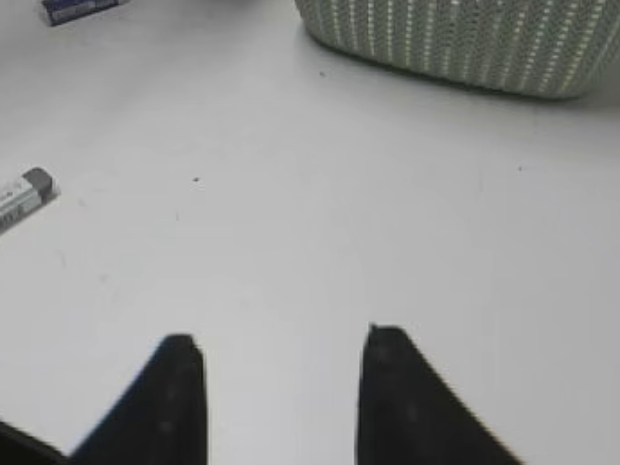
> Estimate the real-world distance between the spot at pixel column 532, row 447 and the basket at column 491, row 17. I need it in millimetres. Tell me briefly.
About 203 millimetres.
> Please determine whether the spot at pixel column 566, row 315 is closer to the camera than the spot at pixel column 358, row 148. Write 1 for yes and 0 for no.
1
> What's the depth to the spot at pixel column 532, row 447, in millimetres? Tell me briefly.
Approximately 356 millimetres.
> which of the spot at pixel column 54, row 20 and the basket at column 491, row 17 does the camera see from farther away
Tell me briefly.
The spot at pixel column 54, row 20 is more distant.
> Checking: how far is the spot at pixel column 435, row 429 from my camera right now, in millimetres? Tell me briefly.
92 millimetres, roughly.
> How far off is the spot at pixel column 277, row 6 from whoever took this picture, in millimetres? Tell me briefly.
524 millimetres or so.
